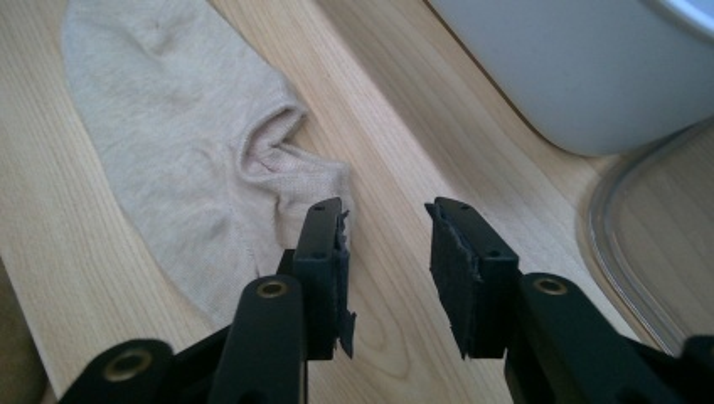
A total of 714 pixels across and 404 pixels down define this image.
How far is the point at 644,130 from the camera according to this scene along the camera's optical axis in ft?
0.394

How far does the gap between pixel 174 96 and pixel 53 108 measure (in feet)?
0.186

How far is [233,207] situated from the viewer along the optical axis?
0.155 metres

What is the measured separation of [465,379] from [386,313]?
38mm

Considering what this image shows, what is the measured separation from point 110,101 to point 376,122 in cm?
12.3

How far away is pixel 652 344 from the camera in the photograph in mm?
141

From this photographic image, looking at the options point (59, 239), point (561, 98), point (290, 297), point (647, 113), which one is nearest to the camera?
point (290, 297)

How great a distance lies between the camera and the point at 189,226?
15.2cm

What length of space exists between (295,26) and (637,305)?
0.628 feet

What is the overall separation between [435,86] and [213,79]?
0.103 metres

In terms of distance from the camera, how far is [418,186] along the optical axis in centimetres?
15.7

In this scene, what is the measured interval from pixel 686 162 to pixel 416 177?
0.116 m

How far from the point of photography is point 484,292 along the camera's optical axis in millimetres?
71

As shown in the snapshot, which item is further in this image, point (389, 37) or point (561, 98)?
point (389, 37)

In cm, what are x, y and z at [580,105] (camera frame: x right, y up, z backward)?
(7.8, 3.4, -12.8)

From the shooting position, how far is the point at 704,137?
159 mm

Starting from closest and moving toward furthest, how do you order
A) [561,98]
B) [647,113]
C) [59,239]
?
1. [647,113]
2. [561,98]
3. [59,239]

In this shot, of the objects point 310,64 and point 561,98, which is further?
point 310,64

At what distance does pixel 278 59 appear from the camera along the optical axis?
172 millimetres

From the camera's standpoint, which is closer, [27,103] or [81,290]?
[81,290]

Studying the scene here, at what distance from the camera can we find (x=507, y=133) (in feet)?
0.530

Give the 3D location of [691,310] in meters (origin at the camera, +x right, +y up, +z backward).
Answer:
(0.131, -0.043, -0.143)

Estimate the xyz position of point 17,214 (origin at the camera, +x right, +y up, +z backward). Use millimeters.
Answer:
(-146, -6, -157)
